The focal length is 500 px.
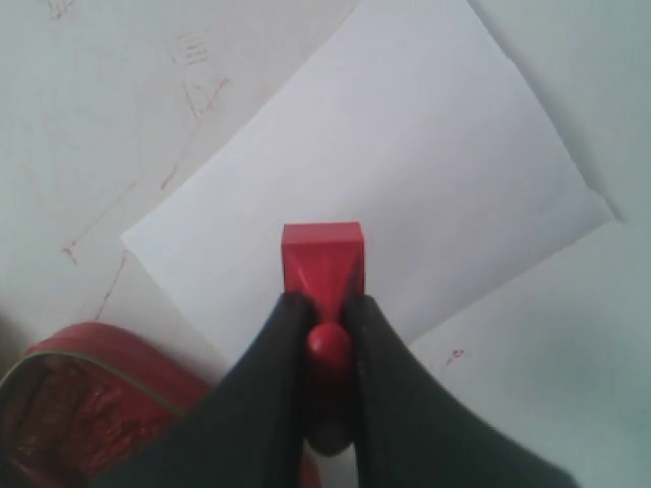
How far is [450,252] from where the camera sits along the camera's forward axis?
0.587 ft

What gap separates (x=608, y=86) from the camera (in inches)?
6.56

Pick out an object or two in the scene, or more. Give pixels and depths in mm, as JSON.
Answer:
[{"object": "white paper", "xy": [407, 163], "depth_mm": 172}, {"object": "red stamp", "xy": [322, 260], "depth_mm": 112}]

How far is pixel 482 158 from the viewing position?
0.171m

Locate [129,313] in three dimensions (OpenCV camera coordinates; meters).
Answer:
(-0.072, 0.034, 0.188)

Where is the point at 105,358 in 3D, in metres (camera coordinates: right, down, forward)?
(-0.074, 0.046, 0.171)

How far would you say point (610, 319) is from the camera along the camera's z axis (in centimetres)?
18.5

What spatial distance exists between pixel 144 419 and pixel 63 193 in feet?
0.290

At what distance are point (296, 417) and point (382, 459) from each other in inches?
1.35

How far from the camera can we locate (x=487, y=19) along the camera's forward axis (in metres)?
0.163

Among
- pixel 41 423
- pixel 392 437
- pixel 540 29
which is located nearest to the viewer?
pixel 392 437

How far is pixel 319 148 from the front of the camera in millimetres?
171

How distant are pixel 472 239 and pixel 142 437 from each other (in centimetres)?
14.5

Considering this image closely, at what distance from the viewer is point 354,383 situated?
102 millimetres

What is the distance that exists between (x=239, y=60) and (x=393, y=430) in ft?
0.435

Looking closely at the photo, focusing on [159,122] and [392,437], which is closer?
[392,437]

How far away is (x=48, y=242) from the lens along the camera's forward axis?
182 millimetres

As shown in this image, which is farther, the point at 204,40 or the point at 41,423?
the point at 41,423
